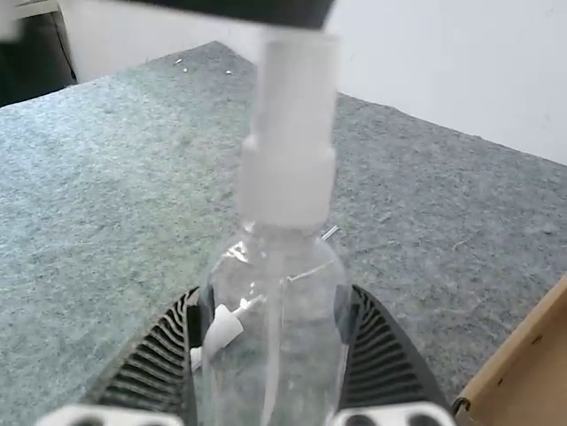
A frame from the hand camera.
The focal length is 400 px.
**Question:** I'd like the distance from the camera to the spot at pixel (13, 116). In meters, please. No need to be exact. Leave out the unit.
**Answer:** 0.53

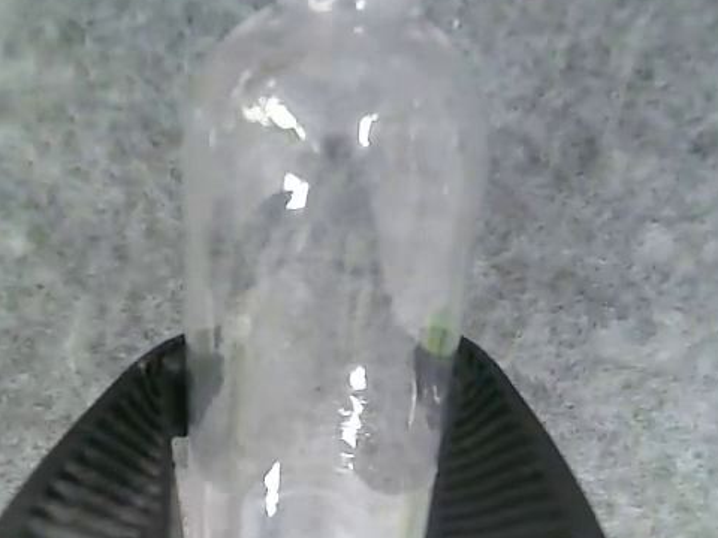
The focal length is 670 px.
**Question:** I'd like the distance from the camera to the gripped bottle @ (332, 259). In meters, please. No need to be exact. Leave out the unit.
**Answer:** 0.13

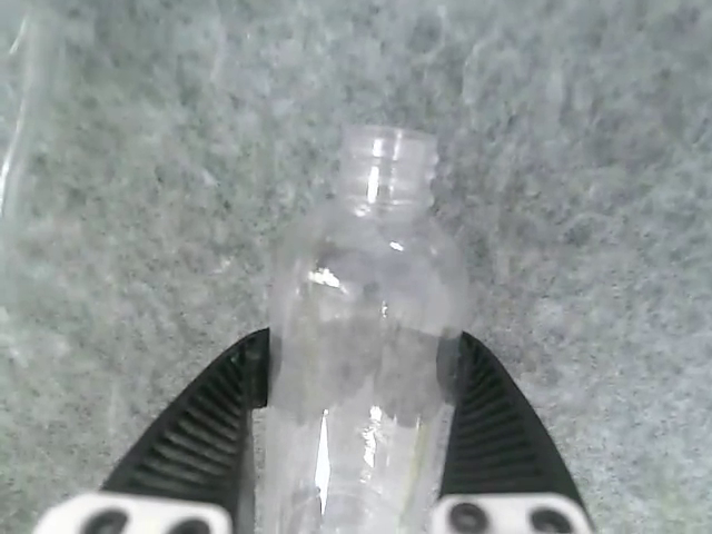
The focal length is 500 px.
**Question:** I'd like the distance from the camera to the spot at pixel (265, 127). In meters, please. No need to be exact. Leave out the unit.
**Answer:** 0.12

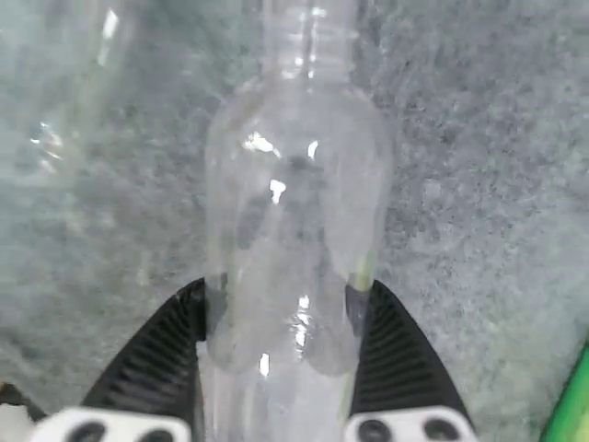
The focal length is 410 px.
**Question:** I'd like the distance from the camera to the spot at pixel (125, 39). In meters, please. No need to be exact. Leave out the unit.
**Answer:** 0.15

